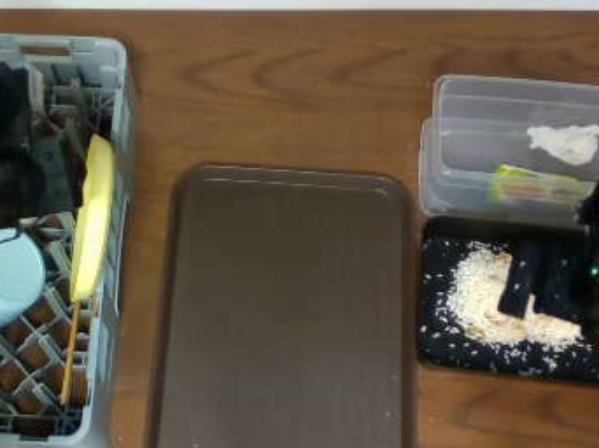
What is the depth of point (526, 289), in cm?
69.7
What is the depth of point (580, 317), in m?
0.67
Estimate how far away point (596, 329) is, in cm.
67.0
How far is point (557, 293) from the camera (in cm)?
67.6
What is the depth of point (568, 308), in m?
0.67
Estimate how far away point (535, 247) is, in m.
0.71
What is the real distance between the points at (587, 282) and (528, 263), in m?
0.07
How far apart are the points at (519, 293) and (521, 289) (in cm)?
0.6
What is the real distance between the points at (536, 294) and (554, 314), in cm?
2.1
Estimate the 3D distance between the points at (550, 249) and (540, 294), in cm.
4.3
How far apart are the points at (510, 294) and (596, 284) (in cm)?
8.2
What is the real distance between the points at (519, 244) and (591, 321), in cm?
9.0
